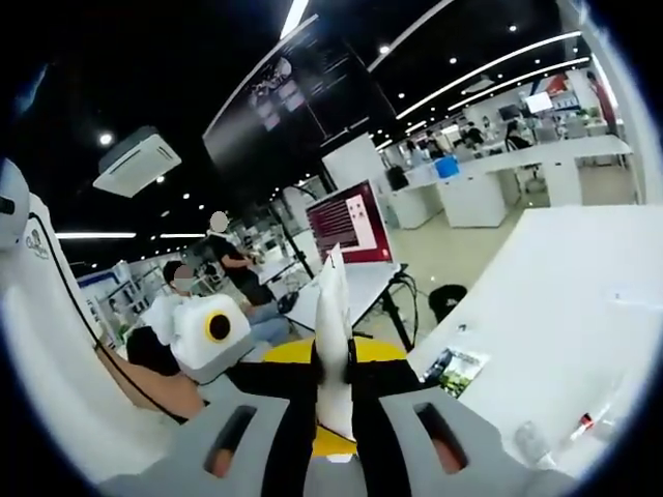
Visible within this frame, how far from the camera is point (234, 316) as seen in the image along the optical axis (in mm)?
179

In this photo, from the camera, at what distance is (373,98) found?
380 mm

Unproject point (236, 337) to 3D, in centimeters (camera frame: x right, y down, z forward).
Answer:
(-9.0, 8.6, 17.6)

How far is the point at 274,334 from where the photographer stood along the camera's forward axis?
1.386m

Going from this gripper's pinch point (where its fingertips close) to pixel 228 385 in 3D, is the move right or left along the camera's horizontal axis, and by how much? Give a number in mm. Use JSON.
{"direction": "left", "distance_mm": 101}

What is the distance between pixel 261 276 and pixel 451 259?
1998mm

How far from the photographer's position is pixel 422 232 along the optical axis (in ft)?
11.213

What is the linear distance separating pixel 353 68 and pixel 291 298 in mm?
666

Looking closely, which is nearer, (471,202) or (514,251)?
(514,251)

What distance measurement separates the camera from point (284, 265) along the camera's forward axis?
1.385m

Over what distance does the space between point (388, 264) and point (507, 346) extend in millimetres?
369

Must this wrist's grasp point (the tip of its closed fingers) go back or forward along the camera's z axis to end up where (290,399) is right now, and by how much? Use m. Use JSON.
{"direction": "back", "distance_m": 0.066}

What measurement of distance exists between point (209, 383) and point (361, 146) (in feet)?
16.124

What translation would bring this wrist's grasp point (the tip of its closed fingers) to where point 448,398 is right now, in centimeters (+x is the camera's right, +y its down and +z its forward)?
(2.8, -0.2, -7.4)

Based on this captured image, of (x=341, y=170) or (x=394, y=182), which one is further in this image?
(x=341, y=170)

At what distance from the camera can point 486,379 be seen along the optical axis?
0.292 metres

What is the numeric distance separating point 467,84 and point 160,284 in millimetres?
9099

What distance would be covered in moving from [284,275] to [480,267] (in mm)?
1842

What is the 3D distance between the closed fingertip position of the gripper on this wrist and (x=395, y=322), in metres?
0.776

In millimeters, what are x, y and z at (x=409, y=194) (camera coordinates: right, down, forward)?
(1305, -864, 3549)

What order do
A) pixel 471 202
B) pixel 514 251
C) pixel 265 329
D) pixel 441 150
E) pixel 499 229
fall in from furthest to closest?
1. pixel 441 150
2. pixel 471 202
3. pixel 499 229
4. pixel 265 329
5. pixel 514 251

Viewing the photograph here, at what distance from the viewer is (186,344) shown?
134mm

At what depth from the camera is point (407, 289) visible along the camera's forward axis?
7.037 feet

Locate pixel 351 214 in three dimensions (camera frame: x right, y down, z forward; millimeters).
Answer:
(50, -83, 610)

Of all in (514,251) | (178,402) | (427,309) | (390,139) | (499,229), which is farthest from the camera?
(390,139)

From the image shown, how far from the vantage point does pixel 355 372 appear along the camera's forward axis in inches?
3.12

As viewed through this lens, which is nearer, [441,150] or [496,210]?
[496,210]
